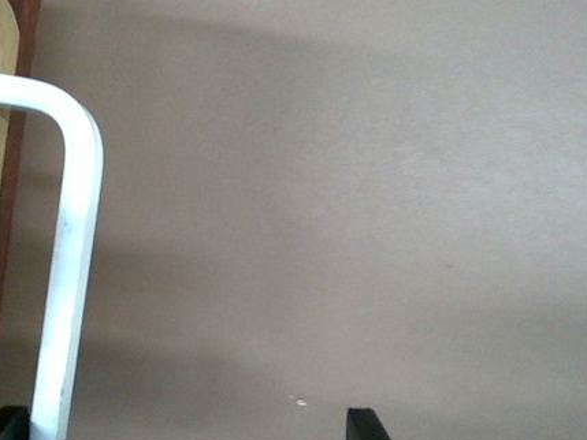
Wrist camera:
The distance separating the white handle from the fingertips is 11.0 centimeters.
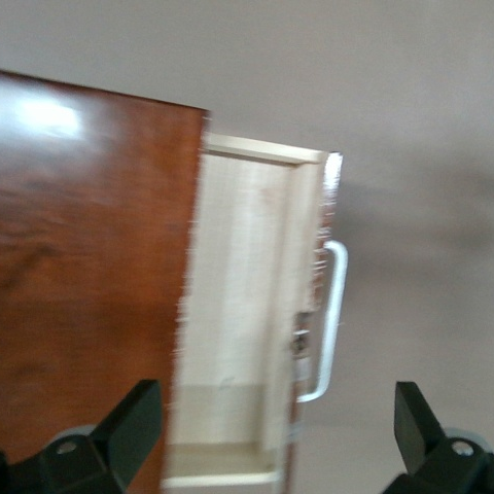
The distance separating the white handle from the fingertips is 26.2 centimeters.
